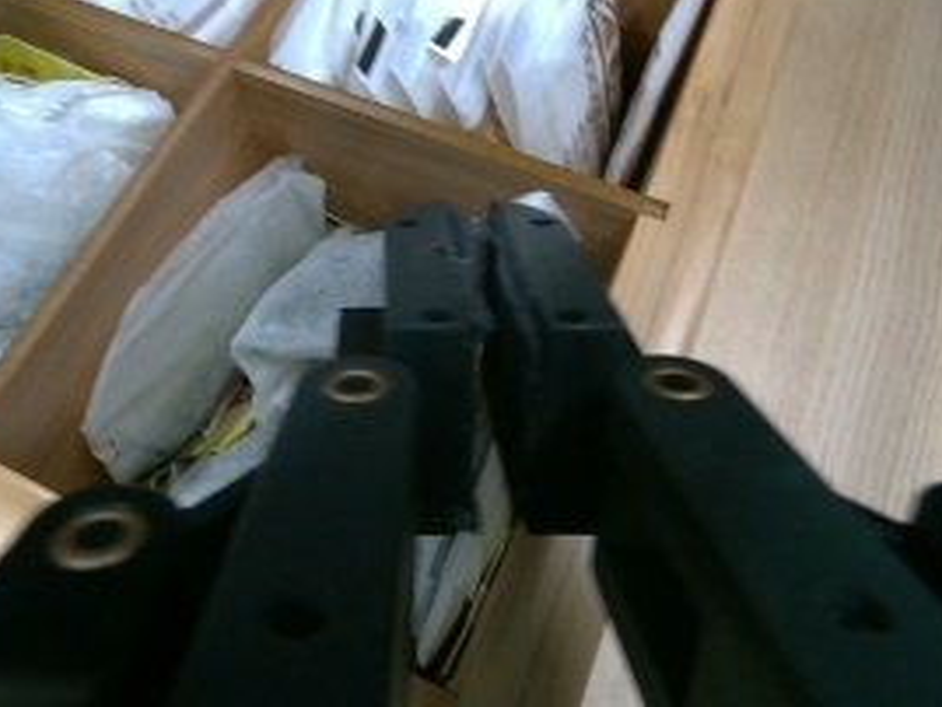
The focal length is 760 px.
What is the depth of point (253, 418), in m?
0.12
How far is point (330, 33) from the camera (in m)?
0.12
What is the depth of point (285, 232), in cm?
13.0
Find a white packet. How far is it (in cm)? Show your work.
Pixel: (166, 372)
Edge pixels: (104, 459), (296, 158)
Span in pixels = √((296 − 104)² + (459 − 158)²) = 357 px
Physical span ≈ 5.8 cm
Distance from the camera = focal length × physical span ÷ span in pixels = 760 × 5.8 ÷ 357 = 12.3 cm
